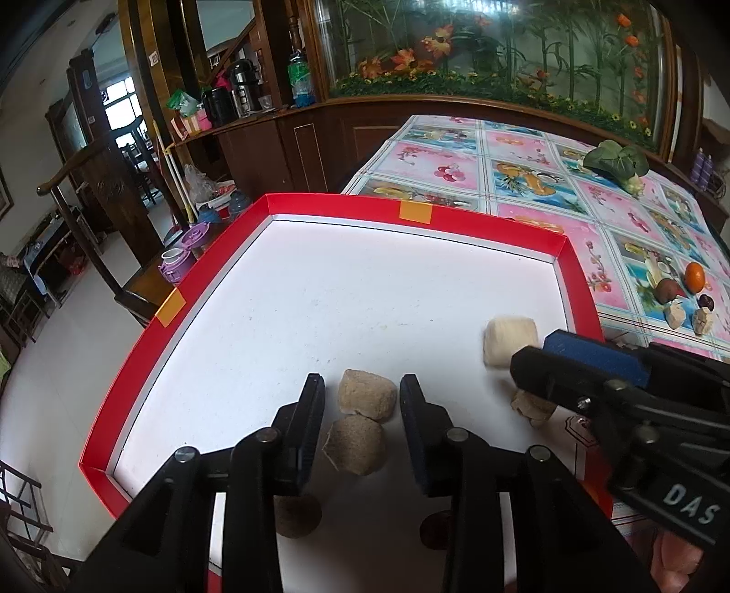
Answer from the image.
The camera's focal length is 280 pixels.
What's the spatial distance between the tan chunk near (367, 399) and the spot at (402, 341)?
Looks like 5.0 centimeters.

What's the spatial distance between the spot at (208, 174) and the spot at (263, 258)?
Looks like 187.0 centimeters.

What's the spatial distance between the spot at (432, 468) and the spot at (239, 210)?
Looks like 158.7 centimeters.

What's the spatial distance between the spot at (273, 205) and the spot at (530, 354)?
Looks like 23.3 centimeters.

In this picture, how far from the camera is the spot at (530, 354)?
Approximately 9.7 centimeters.

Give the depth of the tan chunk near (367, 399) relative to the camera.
The camera is 11.4 centimeters from the tan chunk near (367, 399).

